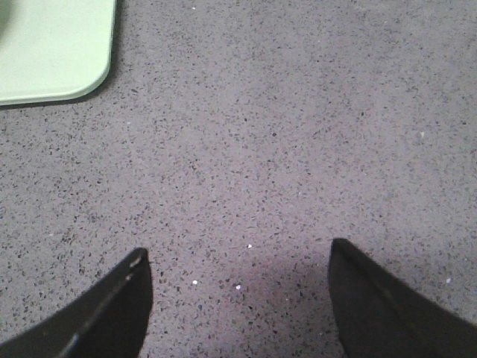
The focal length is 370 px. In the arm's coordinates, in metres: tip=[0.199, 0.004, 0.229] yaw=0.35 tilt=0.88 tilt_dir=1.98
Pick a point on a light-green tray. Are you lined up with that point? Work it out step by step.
Light-green tray: at (55, 41)
Going straight down, the gripper lands at: (259, 323)
Error right in the picture ~ -0.179 m
Error up in the picture ~ 0.243 m
Picture right, in the arm's axes = (cos(yaw), sin(yaw)) = (cos(0.35), sin(0.35)) = (0.939, 0.343)
Picture up, in the arm's axes = (-sin(yaw), cos(yaw)) = (-0.343, 0.939)
Move = error right * picture right + error up * picture up = -0.179 * (0.939, 0.343) + 0.243 * (-0.343, 0.939) = (-0.251, 0.167) m
New position = tip + move = (0.199, 0.004) + (-0.251, 0.167) = (-0.052, 0.171) m
Length of the move = sqrt((-0.251)**2 + 0.167**2) = 0.301 m
Lined up (within 0.02 m)? 0.301 >= 0.02, so no
